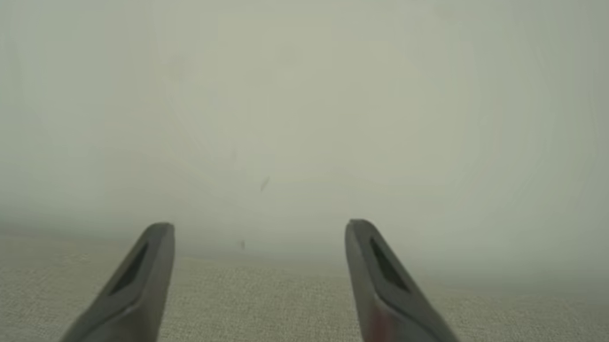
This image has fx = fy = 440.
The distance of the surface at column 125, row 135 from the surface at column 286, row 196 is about 17.3 cm.
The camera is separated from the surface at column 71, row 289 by 29.2 cm.
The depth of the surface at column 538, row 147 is 41.3 cm.
